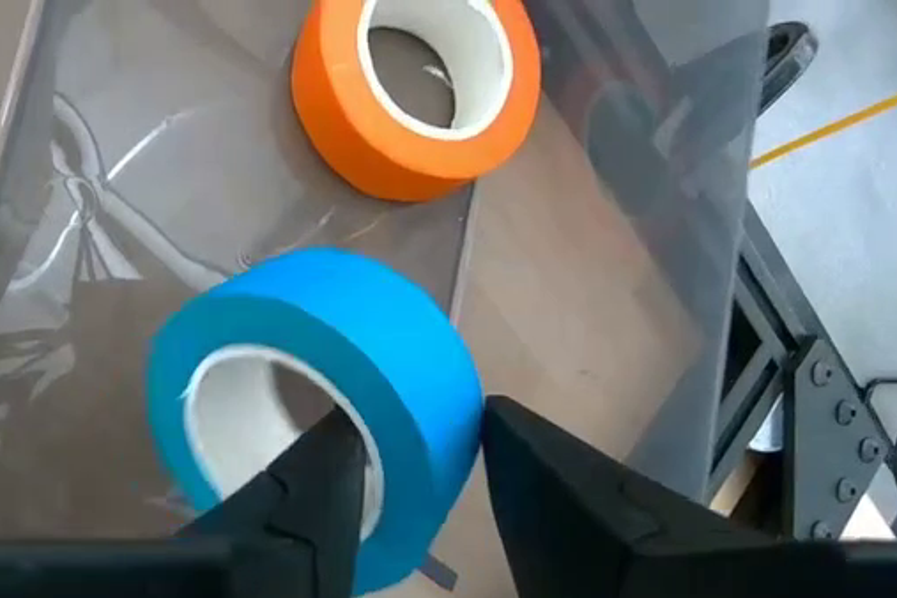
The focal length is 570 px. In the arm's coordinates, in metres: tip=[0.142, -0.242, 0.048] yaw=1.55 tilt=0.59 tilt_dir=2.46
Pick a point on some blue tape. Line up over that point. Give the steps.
Blue tape: pixel (331, 356)
Spot straight below the gripper: (422, 419)
Error right in the image ≈ -0.022 m
Error up in the image ≈ 0.011 m
Image right, in the arm's axes = (cos(yaw), sin(yaw)) = (cos(1.55), sin(1.55)) = (0.021, 1.000)
Image up, in the arm's axes = (-sin(yaw), cos(yaw)) = (-1.000, 0.021)
Move = error right · image right + error up · image up = -0.022 · (0.021, 1.000) + 0.011 · (-1.000, 0.021) = (-0.011, -0.022) m
Goal = tip + move = (0.142, -0.242) + (-0.011, -0.022) = (0.131, -0.264) m
Length of the move = √((-0.011)² + (-0.022)²) = 0.025 m
Already lined up (within 0.02 m)? 0.025 ≥ 0.02, so no
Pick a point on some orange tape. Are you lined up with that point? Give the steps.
Orange tape: pixel (409, 89)
Spot straight below the gripper: (422, 419)
Error right in the image ≈ 0.020 m, ignoring height (the point only appears left of the landing spot because of the viewpoint)
Error up in the image ≈ 0.090 m
Image right, in the arm's axes = (cos(yaw), sin(yaw)) = (cos(1.55), sin(1.55)) = (0.021, 1.000)
Image up, in the arm's axes = (-sin(yaw), cos(yaw)) = (-1.000, 0.021)
Move = error right · image right + error up · image up = 0.020 · (0.021, 1.000) + 0.090 · (-1.000, 0.021) = (-0.090, 0.022) m
Goal = tip + move = (0.142, -0.242) + (-0.090, 0.022) = (0.052, -0.220) m
Length of the move = √((-0.090)² + 0.022²) = 0.093 m
Lined up (within 0.02 m)? 0.093 ≥ 0.02, so no
